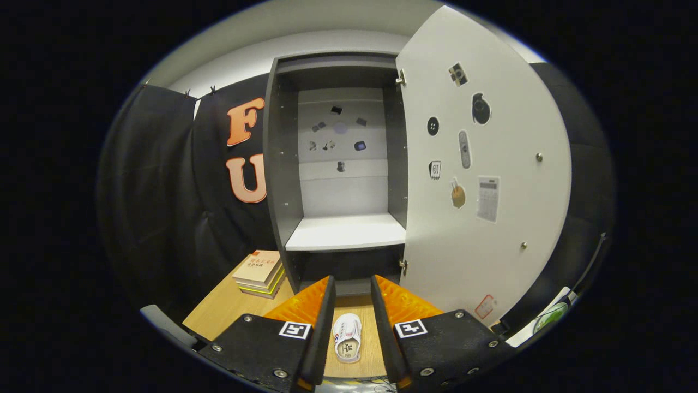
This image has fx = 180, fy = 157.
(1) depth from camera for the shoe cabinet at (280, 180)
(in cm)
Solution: 43 cm
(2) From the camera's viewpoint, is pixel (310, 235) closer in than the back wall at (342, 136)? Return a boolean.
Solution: true
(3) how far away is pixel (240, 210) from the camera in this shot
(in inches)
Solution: 33 in
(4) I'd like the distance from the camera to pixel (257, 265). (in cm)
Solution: 56 cm
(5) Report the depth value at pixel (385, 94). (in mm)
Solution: 558 mm
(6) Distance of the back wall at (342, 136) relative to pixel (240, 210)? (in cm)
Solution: 69 cm
